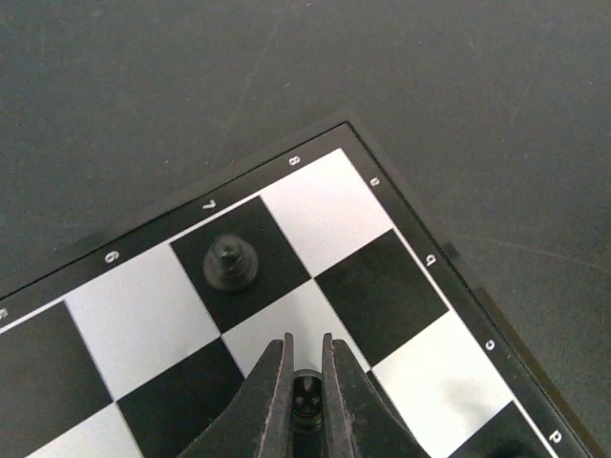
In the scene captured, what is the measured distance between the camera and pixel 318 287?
0.114 metres

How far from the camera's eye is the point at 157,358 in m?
0.102

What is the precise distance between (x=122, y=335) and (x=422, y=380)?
0.284 feet

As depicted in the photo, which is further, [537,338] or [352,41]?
[352,41]

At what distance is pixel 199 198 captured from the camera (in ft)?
0.384

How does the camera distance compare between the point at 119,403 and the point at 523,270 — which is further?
the point at 523,270

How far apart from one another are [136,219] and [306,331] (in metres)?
0.062

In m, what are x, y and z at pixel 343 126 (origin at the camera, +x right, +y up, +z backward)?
(0.013, 0.037, -0.132)

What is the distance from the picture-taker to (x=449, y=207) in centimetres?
14.6

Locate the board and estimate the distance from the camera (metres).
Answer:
[329, 204], 0.122 metres

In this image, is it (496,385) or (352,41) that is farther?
(352,41)

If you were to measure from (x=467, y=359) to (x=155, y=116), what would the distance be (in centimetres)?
13.7

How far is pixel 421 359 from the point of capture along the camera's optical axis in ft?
0.365

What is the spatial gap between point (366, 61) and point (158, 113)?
0.089 metres

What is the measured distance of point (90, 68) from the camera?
0.143 metres

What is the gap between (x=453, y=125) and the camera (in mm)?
158

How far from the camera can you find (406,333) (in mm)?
113

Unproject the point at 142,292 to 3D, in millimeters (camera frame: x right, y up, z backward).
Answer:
(-47, -17, -107)
